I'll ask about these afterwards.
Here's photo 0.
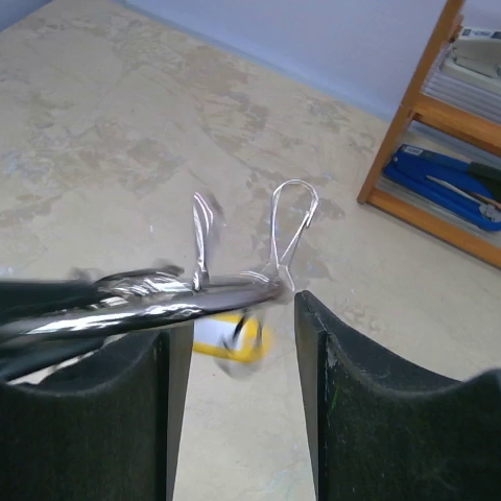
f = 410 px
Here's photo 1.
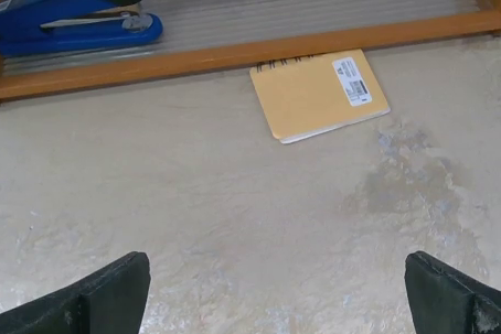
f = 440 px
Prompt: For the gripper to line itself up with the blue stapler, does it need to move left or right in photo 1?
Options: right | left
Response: left

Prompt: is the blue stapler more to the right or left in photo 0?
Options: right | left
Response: right

